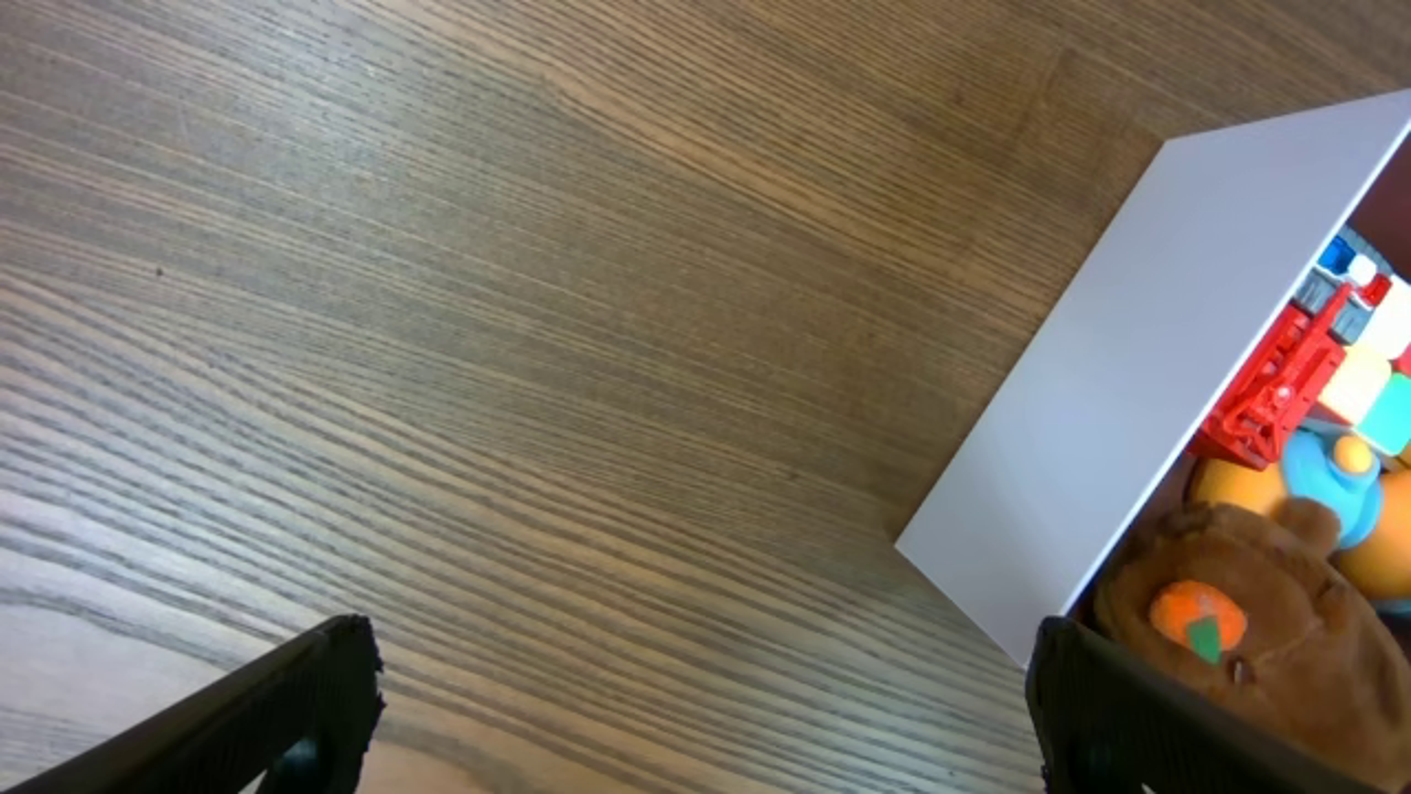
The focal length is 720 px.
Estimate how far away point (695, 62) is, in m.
0.244
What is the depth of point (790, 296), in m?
0.264
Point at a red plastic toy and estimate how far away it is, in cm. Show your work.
Pixel: (1286, 373)
Opposite edges: (1228, 460), (1347, 282)
Span in the image = sqrt((1347 - 1228)^2 + (460 - 282)^2) = 214 px
Actual span ≈ 6.2 cm
Distance = focal length * actual span / span in the image = 720 * 6.2 / 214 = 20.9 cm
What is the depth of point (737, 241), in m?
0.257
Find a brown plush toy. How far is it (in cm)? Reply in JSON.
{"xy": [1226, 603], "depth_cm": 21.3}
